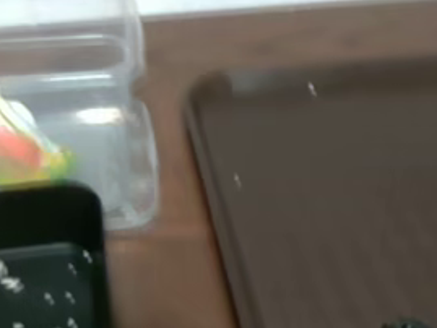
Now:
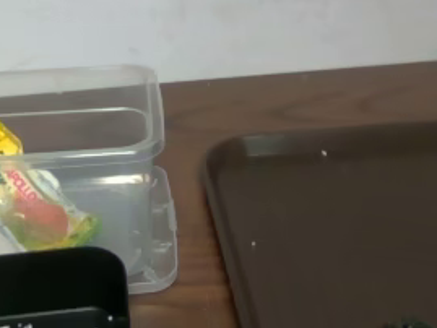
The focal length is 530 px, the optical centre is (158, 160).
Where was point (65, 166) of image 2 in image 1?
[36, 91]
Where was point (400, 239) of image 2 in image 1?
[389, 175]
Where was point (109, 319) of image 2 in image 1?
[85, 255]
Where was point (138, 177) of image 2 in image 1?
[116, 108]
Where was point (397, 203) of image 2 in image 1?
[386, 139]
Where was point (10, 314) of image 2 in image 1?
out of view
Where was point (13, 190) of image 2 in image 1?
out of view
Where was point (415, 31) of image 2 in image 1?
out of view
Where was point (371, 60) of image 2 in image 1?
out of view
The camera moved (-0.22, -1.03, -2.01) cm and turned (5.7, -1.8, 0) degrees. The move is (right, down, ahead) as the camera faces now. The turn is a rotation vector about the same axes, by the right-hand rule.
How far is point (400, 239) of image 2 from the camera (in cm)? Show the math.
In image 1: (389, 175)
Lens distortion: small
With the camera's turn undone = (389, 175) rotated by (-5.7, 1.8, 0) degrees = (411, 229)
Disparity in x = 411 - 400 = 11 px
Pixels from centre = 411 - 158 = 253 px
Depth = (focal length × move right - pixels from centre × move ahead) / disparity = (530 × (-0.22) - 253 × (-2.01)) / 11 = (-116.6 - (-508.53)) / 11 = 391.93 / 11 = 35.6 cm
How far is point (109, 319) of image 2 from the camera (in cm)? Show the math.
In image 1: (85, 255)
Lens distortion: small
With the camera's turn undone = (85, 255) rotated by (-5.7, 1.8, 0) degrees = (100, 310)
Disparity in x = 100 - 109 = -9 px, too small to triangulate
Depth ≈ 31.4 cm
